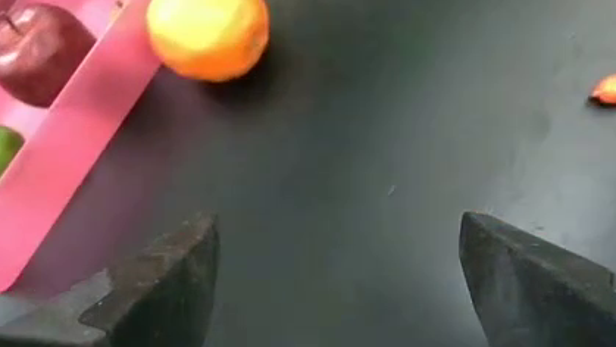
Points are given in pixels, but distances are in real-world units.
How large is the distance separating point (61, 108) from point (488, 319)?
271 millimetres

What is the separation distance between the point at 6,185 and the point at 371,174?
8.58 inches

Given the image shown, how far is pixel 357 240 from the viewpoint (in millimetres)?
286

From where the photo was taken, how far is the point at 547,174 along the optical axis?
0.270 m

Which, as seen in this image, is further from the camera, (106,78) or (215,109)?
(215,109)

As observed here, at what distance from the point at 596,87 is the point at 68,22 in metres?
0.326

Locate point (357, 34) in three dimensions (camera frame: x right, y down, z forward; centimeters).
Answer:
(3.4, -9.5, 32.0)

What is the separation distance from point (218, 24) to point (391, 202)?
0.147 meters

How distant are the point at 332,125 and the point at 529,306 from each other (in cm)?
23.4

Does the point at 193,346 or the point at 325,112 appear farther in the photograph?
the point at 325,112

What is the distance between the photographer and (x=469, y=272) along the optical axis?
0.103m

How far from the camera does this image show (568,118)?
27.5 centimetres

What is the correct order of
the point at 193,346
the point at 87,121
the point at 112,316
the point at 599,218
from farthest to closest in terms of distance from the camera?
the point at 87,121, the point at 599,218, the point at 193,346, the point at 112,316

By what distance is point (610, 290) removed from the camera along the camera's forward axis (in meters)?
0.070

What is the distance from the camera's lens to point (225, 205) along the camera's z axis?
0.311 meters

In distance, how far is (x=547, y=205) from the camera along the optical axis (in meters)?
0.267

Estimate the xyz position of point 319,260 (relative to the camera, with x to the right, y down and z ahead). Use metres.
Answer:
(0.007, 0.052, 0.288)

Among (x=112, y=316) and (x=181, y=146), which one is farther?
(x=181, y=146)

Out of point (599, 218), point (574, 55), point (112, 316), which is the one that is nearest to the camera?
point (112, 316)

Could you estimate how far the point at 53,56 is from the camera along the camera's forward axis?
0.288 meters

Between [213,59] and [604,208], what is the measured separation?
0.235m

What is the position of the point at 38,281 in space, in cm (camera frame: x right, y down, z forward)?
(-18.6, 7.5, 32.7)

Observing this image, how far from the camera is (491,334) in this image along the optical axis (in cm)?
9.5
